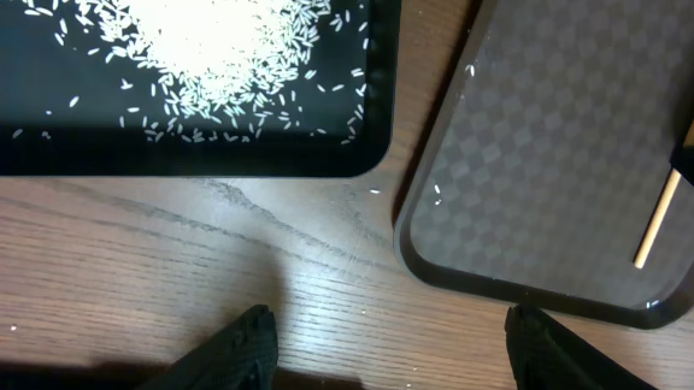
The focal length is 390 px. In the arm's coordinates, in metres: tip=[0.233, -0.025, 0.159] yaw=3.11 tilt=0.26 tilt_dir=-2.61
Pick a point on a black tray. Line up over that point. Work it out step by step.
Black tray: pixel (50, 72)
Spot straight below the gripper: (333, 170)
Error right in the image ≈ -0.145 m
Error up in the image ≈ 0.053 m
Image right, in the arm's axes = (cos(yaw), sin(yaw)) = (cos(3.11), sin(3.11)) = (-1.000, 0.032)
Image up, in the arm's axes = (-sin(yaw), cos(yaw)) = (-0.032, -1.000)
Move = error right · image right + error up · image up = -0.145 · (-1.000, 0.032) + 0.053 · (-0.032, -1.000) = (0.143, -0.058) m
Target = tip + move = (0.233, -0.025) + (0.143, -0.058) = (0.376, -0.083) m
Distance to move = √(0.143² + (-0.058)²) = 0.154 m
Lined up before the move (within 0.02 m)? 0.154 ≥ 0.02, so no
